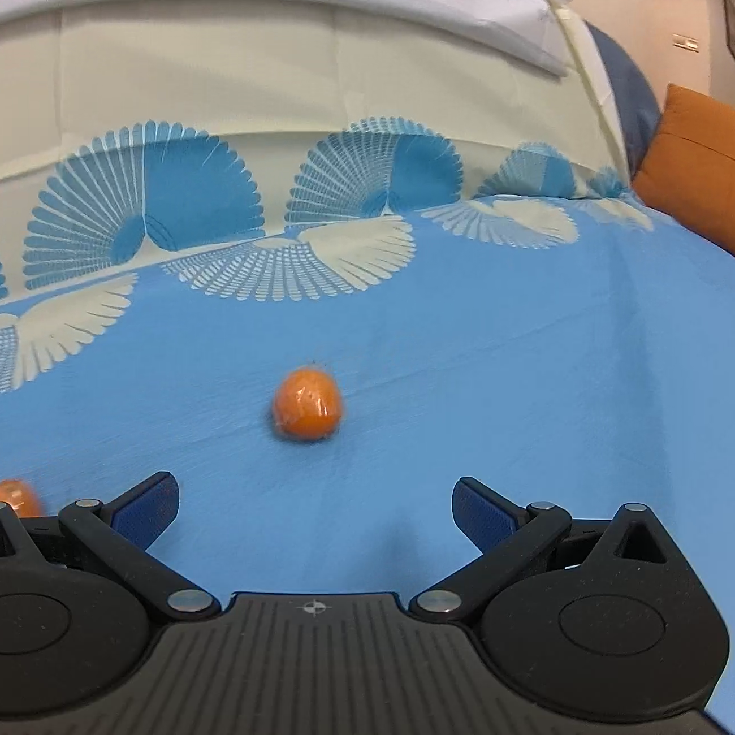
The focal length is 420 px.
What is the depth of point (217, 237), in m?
0.435
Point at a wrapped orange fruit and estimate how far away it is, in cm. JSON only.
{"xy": [308, 410], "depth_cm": 21.5}
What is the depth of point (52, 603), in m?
0.048
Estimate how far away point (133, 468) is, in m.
0.213
